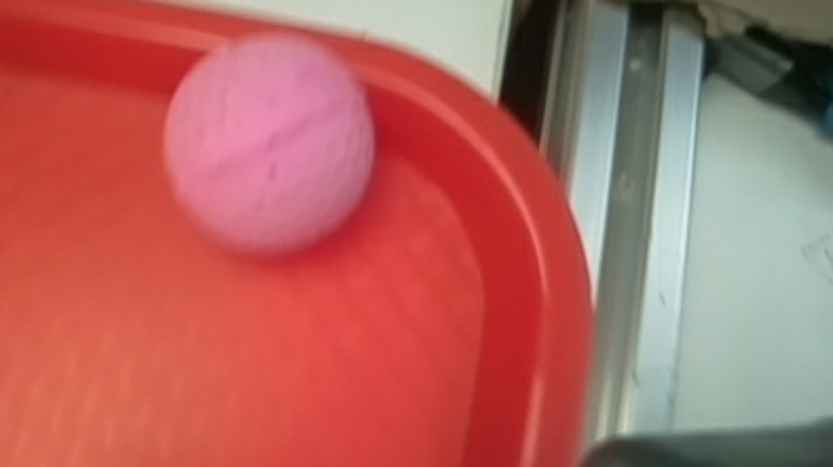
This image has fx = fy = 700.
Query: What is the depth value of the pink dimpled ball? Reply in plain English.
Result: That's 121 millimeters.
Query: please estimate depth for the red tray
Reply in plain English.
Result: Depth: 148 millimeters.
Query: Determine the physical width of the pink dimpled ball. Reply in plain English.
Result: 39 millimeters or so.
